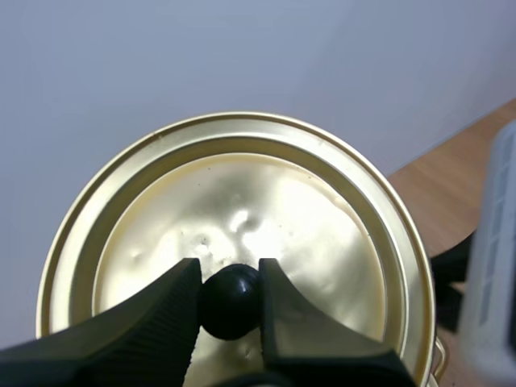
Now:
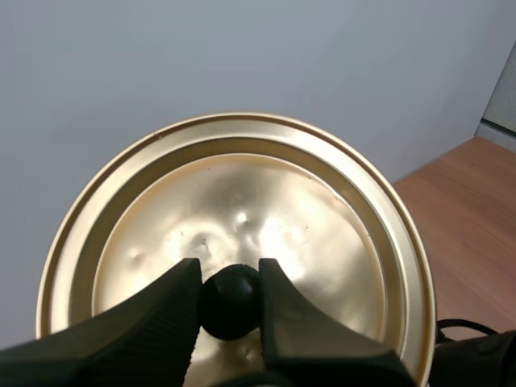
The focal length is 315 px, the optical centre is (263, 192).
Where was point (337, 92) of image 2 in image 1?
[379, 35]
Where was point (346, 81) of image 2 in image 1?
[389, 21]
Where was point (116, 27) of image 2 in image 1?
out of view
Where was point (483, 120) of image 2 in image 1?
out of view
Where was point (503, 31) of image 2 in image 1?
out of view
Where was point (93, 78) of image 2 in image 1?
[107, 29]
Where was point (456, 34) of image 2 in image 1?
out of view
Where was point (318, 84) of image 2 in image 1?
[358, 25]
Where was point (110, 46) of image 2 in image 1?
out of view
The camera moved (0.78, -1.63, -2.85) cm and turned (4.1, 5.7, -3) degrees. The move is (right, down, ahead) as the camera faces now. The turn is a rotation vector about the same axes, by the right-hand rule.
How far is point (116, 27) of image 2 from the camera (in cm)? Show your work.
Match in image 1: out of view, so can't triangulate
Depth ≈ 23.4 cm
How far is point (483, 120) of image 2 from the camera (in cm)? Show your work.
Match in image 1: out of view, so can't triangulate
Depth ≈ 67.4 cm
